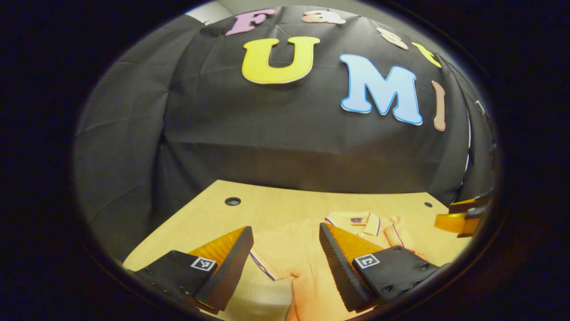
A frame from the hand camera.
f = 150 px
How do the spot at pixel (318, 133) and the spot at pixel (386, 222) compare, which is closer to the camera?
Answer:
spot at pixel (386, 222)
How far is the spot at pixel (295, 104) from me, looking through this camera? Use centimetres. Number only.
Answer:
50.7
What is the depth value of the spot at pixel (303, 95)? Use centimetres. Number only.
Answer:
49.4
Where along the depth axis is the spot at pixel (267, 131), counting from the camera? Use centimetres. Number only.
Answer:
53.9
